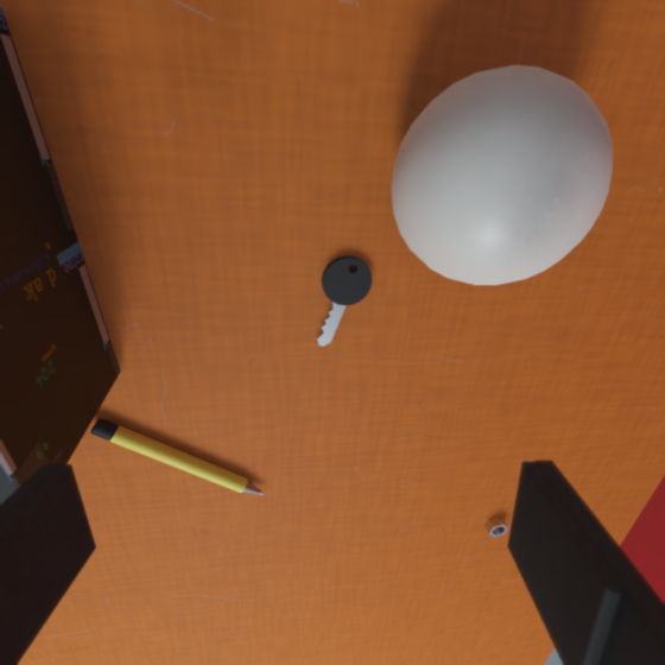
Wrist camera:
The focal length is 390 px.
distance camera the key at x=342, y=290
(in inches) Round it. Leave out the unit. 7
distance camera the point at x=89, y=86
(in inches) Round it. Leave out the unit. 5
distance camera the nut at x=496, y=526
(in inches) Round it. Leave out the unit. 11
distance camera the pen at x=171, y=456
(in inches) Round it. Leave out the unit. 8
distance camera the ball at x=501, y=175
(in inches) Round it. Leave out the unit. 4
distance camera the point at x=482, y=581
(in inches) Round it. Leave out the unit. 13
